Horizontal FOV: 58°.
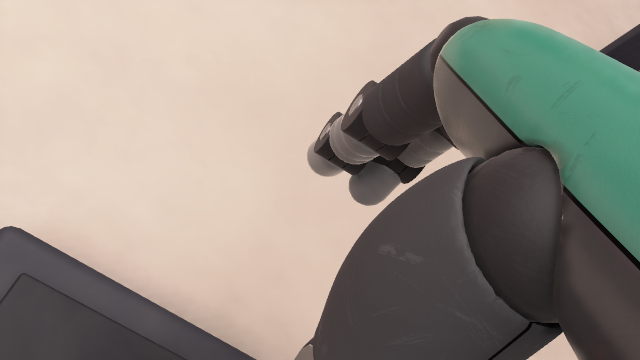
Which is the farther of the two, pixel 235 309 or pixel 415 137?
pixel 235 309

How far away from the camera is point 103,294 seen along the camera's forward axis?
0.271 m

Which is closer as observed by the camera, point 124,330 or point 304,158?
point 124,330

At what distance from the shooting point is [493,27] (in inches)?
5.37

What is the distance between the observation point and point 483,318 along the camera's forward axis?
9.5cm

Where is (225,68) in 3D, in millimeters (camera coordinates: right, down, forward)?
(-75, -89, 462)

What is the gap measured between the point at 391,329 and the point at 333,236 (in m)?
0.343

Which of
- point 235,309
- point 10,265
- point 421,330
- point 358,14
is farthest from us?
point 358,14

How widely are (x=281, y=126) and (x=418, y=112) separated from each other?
300 millimetres

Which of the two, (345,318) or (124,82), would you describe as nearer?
(345,318)

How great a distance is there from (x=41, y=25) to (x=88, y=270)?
20.0 cm

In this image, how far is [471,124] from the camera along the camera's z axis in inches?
4.78

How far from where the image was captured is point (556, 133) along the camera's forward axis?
3.75 inches

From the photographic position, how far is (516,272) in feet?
0.300

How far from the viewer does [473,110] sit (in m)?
0.121

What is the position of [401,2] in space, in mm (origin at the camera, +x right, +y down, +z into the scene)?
(92, -200, 654)

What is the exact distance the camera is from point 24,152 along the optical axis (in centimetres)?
34.3

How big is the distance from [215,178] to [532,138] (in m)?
0.329

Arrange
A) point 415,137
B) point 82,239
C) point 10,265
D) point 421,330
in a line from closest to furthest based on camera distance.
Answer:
point 421,330
point 415,137
point 10,265
point 82,239

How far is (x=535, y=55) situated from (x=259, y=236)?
1.024 feet

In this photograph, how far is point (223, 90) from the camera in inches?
17.73

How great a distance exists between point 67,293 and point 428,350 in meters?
0.211

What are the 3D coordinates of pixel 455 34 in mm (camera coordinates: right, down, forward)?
(35, -37, 149)
